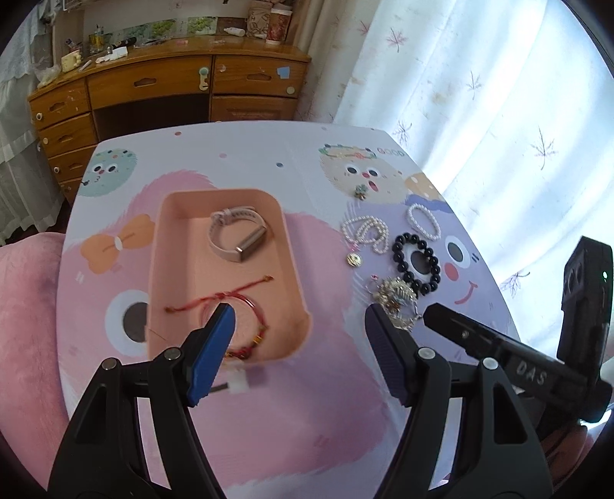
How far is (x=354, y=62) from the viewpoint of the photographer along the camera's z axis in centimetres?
48.4

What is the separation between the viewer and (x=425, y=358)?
6.7 cm

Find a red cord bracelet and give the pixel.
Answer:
(258, 313)

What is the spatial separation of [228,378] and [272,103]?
922mm

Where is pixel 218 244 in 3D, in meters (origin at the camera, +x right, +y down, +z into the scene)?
(-0.093, 0.004, 0.253)

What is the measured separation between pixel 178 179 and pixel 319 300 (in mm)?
252

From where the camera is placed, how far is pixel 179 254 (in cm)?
23.0

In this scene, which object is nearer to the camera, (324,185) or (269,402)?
(269,402)

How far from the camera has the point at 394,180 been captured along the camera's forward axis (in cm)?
42.0

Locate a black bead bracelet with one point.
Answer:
(416, 263)

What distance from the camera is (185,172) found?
0.306m

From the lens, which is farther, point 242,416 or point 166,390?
point 242,416

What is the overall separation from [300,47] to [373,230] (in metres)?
0.949

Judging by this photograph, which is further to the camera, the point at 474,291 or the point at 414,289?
the point at 474,291

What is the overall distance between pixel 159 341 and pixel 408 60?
28.20 inches

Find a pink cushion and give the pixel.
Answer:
(23, 326)

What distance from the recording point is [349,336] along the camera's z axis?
23.2 centimetres

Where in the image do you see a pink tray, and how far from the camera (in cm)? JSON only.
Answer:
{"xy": [292, 278], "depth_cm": 21.5}

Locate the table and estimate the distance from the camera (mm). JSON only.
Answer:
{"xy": [269, 154], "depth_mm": 371}

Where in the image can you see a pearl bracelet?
(422, 221)

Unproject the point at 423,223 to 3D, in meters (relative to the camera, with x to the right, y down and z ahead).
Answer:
(0.212, -0.031, 0.371)

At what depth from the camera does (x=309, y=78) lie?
74.5 centimetres

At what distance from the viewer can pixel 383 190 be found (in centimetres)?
39.1
